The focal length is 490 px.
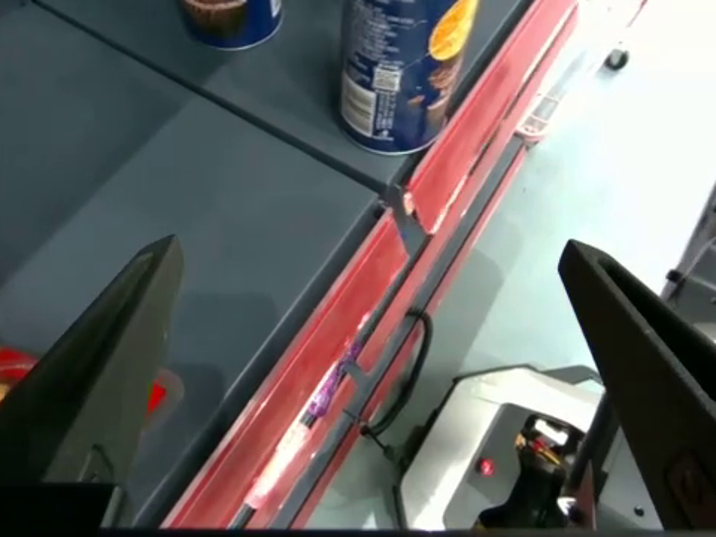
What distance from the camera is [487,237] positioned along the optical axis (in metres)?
1.259

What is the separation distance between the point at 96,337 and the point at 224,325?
0.521ft

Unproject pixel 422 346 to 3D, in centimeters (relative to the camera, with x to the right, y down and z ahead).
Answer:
(14.1, 17.4, 109.9)

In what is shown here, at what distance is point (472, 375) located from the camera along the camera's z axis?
962 millimetres

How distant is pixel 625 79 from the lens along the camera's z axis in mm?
1529

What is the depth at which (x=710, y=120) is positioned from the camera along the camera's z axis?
1.505m

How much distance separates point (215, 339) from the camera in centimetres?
24.0

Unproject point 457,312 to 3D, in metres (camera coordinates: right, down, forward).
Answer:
(0.229, 0.104, 1.167)

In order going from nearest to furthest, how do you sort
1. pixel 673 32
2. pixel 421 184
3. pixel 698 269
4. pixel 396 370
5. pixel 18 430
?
1. pixel 18 430
2. pixel 421 184
3. pixel 698 269
4. pixel 396 370
5. pixel 673 32

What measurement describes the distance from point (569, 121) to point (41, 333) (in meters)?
1.491

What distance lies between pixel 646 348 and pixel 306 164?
0.222m

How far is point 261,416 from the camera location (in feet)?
0.758

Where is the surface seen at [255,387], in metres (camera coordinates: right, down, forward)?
(-0.049, 0.057, 0.233)

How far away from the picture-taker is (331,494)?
37.91 inches

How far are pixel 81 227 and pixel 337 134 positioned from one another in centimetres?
15.4

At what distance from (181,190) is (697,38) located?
1926mm

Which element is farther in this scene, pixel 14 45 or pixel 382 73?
pixel 14 45

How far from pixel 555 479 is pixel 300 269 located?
85.8 centimetres

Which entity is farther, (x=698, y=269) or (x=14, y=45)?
(x=698, y=269)

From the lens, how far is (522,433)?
934mm

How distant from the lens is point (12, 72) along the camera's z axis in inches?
12.00

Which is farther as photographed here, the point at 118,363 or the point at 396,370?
the point at 396,370

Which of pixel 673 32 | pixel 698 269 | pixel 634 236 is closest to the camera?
pixel 698 269
